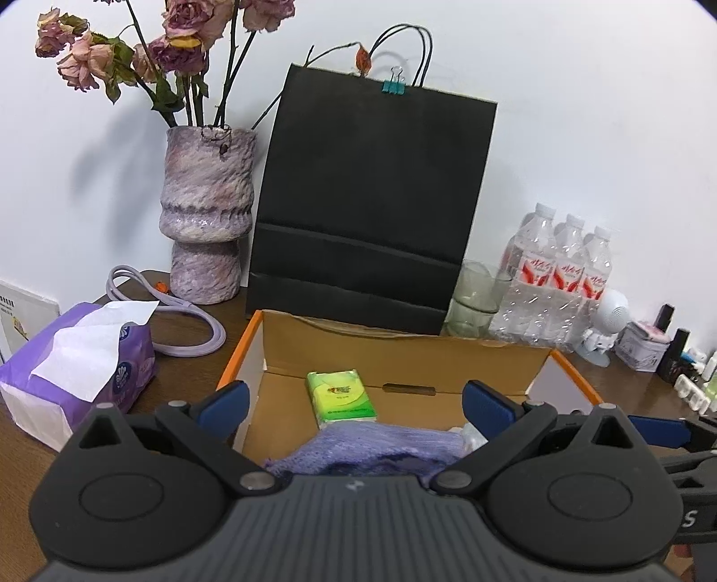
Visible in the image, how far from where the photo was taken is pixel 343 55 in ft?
1.187

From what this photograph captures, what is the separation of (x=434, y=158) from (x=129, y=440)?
373 millimetres

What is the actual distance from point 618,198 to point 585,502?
61.6 centimetres

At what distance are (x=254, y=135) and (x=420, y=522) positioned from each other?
436mm

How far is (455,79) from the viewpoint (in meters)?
0.393

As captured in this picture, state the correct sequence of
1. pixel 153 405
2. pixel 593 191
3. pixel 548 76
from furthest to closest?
1. pixel 593 191
2. pixel 548 76
3. pixel 153 405

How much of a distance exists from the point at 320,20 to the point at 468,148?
0.997ft

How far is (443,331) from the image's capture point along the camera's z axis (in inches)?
19.53

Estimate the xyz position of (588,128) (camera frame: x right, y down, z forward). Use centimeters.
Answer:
(38.1, -28.4, 39.6)

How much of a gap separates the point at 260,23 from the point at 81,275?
0.623 metres

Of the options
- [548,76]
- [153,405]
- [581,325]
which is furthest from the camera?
[581,325]

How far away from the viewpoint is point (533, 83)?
38.0 cm

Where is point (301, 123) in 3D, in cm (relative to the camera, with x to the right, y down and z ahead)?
(-6.3, -20.3, 34.1)

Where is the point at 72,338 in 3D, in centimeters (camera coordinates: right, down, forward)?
(-21.6, 2.8, 18.6)

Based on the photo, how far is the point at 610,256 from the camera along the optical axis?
480mm

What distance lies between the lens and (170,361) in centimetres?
31.1

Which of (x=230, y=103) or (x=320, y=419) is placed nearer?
(x=320, y=419)

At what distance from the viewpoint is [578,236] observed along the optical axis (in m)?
0.439

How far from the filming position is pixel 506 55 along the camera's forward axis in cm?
36.7

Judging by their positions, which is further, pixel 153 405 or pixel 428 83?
pixel 428 83

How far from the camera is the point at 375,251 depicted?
39.1 cm

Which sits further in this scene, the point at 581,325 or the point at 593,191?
the point at 581,325

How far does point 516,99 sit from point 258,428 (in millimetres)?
541
